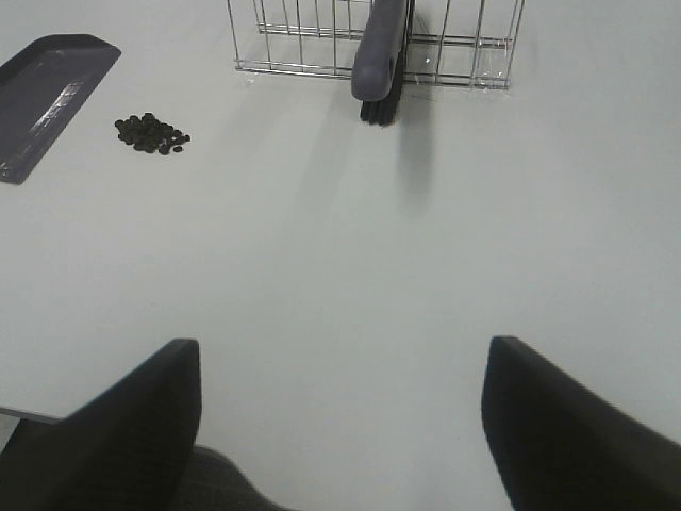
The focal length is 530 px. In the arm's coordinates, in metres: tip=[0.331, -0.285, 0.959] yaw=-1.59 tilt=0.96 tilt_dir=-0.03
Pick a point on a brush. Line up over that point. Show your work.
Brush: at (381, 53)
Going straight down, the gripper lands: below the image
Offset right in the image ≈ 0.034 m
Offset up in the image ≈ 0.266 m
Image right, in the arm's axes = (cos(yaw), sin(yaw)) = (cos(-1.59), sin(-1.59)) = (-0.019, -1.000)
Image up, in the arm's axes = (-sin(yaw), cos(yaw)) = (1.000, -0.019)
Move = offset right * image right + offset up * image up = 0.034 * (-0.019, -1.000) + 0.266 * (1.000, -0.019) = (0.265, -0.039) m
New position = tip + move = (0.331, -0.285) + (0.265, -0.039) = (0.596, -0.324) m
Distance to move = sqrt(0.265^2 + (-0.039)^2) = 0.268 m
Lined up before the move (within 0.02 m)? 0.268 >= 0.02, so no
